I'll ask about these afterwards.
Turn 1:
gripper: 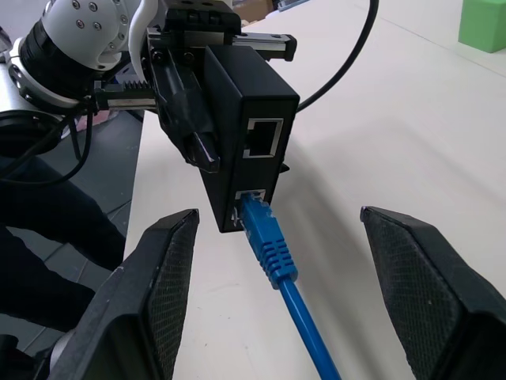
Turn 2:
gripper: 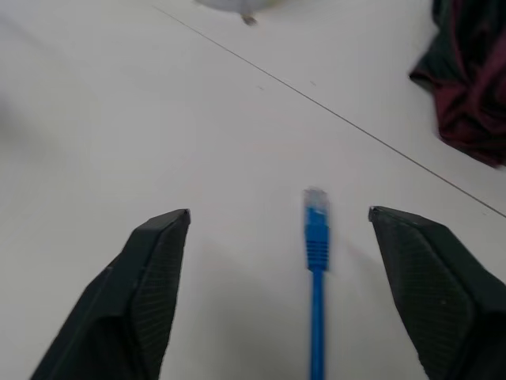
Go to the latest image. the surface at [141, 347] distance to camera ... 6.1 cm.
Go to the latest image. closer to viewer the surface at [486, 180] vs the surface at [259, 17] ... The surface at [486, 180].
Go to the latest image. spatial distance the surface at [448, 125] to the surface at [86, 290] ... 23.0 cm.
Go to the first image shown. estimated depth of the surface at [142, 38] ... 15.0 cm.
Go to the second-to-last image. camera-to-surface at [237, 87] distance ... 10.0 cm.
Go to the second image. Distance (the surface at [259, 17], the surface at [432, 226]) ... 27.2 cm.
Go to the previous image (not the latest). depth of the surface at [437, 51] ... 35.1 cm.
